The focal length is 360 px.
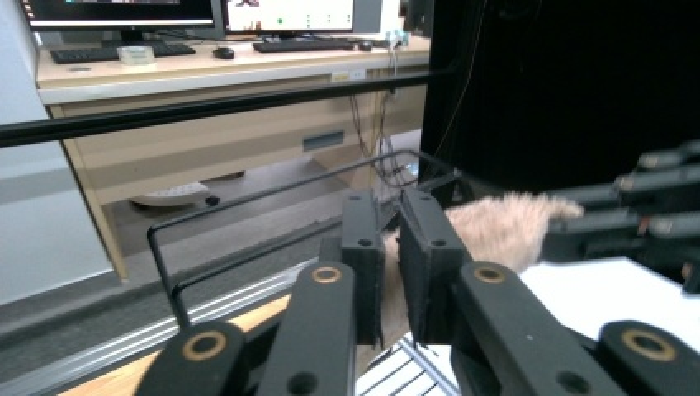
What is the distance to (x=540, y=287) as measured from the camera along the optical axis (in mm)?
530

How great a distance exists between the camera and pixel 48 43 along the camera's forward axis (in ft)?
4.282

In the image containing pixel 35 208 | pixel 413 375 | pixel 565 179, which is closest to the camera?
pixel 413 375

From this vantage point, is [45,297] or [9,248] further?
[45,297]

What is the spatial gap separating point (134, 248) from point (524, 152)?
1700 millimetres

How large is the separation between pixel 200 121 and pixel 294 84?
379mm

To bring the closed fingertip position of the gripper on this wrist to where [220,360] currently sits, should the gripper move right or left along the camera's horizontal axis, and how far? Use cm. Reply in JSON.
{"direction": "left", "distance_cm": 2.9}

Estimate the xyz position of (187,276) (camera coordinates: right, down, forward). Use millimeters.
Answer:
(-629, 300, 1375)

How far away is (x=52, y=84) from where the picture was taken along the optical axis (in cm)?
97.3

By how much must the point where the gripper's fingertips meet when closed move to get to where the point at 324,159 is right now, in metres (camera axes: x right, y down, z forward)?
(-0.170, -0.247, 2.080)

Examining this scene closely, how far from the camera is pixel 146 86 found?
108.2 cm

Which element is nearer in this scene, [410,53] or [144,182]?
[144,182]

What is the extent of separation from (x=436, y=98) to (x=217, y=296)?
1163mm

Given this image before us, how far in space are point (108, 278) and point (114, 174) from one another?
0.394 m

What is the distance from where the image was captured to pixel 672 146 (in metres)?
1.107

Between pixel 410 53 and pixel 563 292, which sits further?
pixel 410 53

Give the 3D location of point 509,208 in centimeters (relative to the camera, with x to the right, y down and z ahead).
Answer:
(7.6, 0.5, 17.1)

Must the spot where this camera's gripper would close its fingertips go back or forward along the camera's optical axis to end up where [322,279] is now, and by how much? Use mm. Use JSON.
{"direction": "back", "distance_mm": 44}

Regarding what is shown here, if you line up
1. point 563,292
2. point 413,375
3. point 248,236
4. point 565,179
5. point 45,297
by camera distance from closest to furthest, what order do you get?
point 413,375 < point 563,292 < point 45,297 < point 565,179 < point 248,236

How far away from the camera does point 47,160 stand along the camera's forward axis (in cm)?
103.5

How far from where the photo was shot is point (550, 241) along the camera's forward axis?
0.161 m

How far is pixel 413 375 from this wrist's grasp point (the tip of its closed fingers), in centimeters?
35.5

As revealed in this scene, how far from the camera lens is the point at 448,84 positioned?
1.461 metres

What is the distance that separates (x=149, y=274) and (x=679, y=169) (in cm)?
155.2

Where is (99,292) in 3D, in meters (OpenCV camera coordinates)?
(-0.905, 0.341, 1.282)

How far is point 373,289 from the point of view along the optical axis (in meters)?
0.082

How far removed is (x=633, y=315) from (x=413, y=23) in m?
2.325
